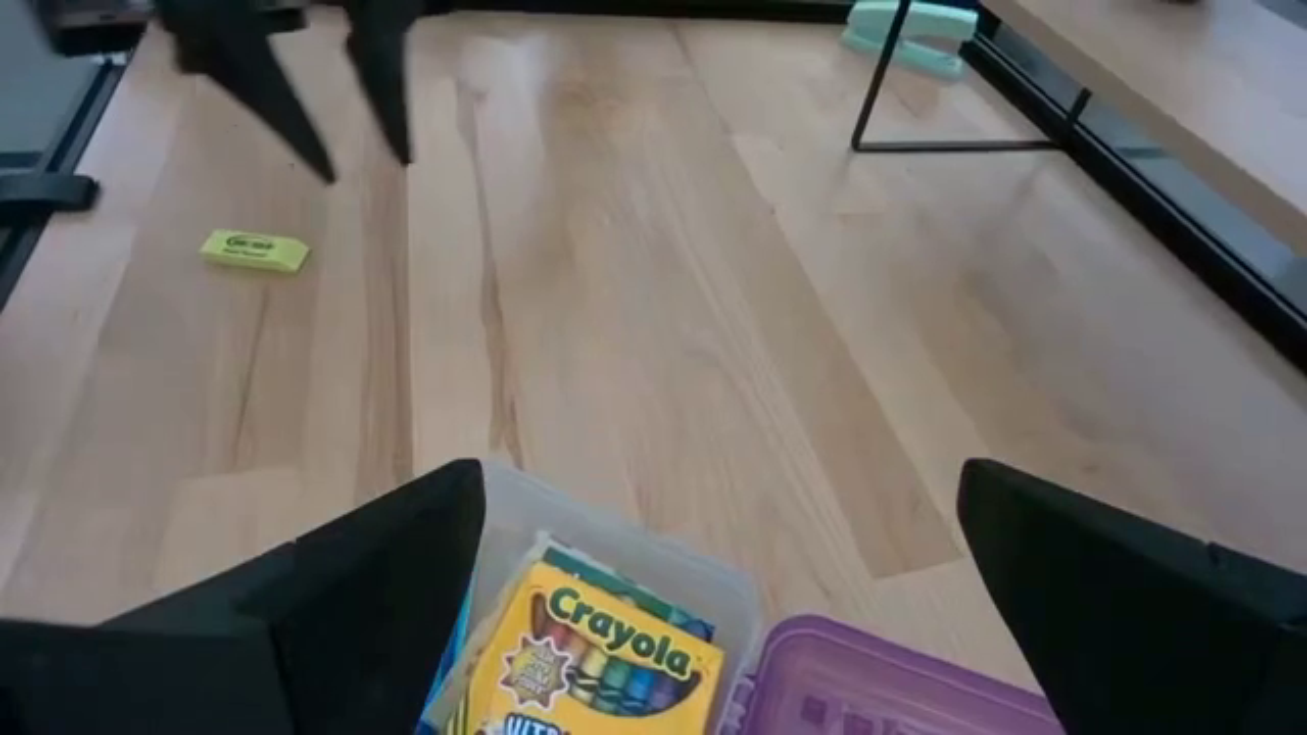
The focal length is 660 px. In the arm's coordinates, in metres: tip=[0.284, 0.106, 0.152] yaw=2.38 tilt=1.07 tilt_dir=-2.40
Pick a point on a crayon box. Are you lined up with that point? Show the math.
Crayon box: pixel (603, 660)
Spot straight below the gripper: (645, 689)
Error right in the picture ≈ -0.013 m
Error up in the picture ≈ 0.008 m
Picture right, in the arm's axes = (cos(yaw), sin(yaw)) = (cos(2.38), sin(2.38)) = (-0.724, 0.690)
Picture up, in the arm's axes = (-sin(yaw), cos(yaw)) = (-0.690, -0.724)
Move = error right × picture right + error up × picture up = -0.013 × (-0.724, 0.690) + 0.008 × (-0.690, -0.724) = (0.004, -0.015) m
Target = tip + move = (0.284, 0.106) + (0.004, -0.015) = (0.288, 0.091) m
Length of the move = √(0.004² + (-0.015)²) = 0.016 m
Lined up (within 0.02 m)? 0.016 < 0.02, so yes
